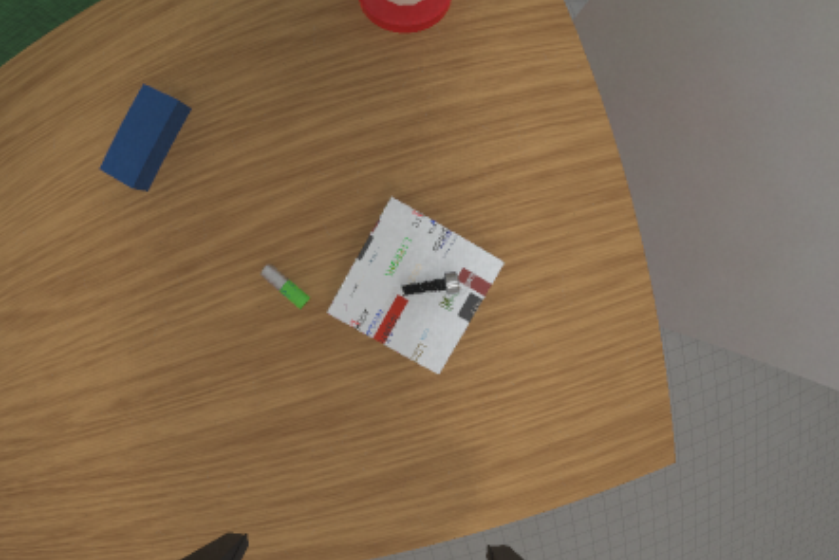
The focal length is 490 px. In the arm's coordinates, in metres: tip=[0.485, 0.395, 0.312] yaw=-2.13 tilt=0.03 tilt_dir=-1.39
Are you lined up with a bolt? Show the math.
Bolt: at (433, 285)
Where the gripper would land: (389, 340)
Gap right in the picture ≈ 0.036 m
Gap up in the picture ≈ 0.048 m
Picture right, in the arm's axes = (cos(yaw), sin(yaw)) = (cos(-2.13), sin(-2.13)) = (-0.531, -0.848)
Picture up, in the arm's axes = (-sin(yaw), cos(yaw)) = (0.848, -0.531)
Move = gap right × picture right + gap up × picture up = 0.036 × (-0.531, -0.848) + 0.048 × (0.848, -0.531) = (0.022, -0.056) m
New position = tip + move = (0.485, 0.395) + (0.022, -0.056) = (0.507, 0.339) m
Distance to move = √(0.022² + (-0.056)²) = 0.060 m
Lined up (within 0.02 m)? 0.060 ≥ 0.02, so no
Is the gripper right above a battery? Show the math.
Battery: at (285, 285)
Where the gripper would land: (389, 340)
Gap right in the picture ≈ -0.094 m
Gap up in the picture ≈ 0.044 m
Picture right, in the arm's axes = (cos(yaw), sin(yaw)) = (cos(-2.13), sin(-2.13)) = (-0.531, -0.848)
Picture up, in the arm's axes = (-sin(yaw), cos(yaw)) = (0.848, -0.531)
Move = gap right × picture right + gap up × picture up = -0.094 × (-0.531, -0.848) + 0.044 × (0.848, -0.531) = (0.087, 0.056) m
New position = tip + move = (0.485, 0.395) + (0.087, 0.056) = (0.572, 0.451) m
Distance to move = √(0.087² + 0.056²) = 0.103 m
Lined up (within 0.02 m)? 0.103 ≥ 0.02, so no
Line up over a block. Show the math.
Block: at (145, 137)
Where the gripper would land: (389, 340)
Gap right in the picture ≈ -0.232 m
Gap up in the picture ≈ 0.185 m
Picture right, in the arm's axes = (cos(yaw), sin(yaw)) = (cos(-2.13), sin(-2.13)) = (-0.531, -0.848)
Picture up, in the arm's axes = (-sin(yaw), cos(yaw)) = (0.848, -0.531)
Move = gap right × picture right + gap up × picture up = -0.232 × (-0.531, -0.848) + 0.185 × (0.848, -0.531) = (0.280, 0.099) m
New position = tip + move = (0.485, 0.395) + (0.280, 0.099) = (0.765, 0.494) m
Distance to move = √(0.280² + 0.099²) = 0.297 m
Already lined up (within 0.02 m)? 0.297 ≥ 0.02, so no
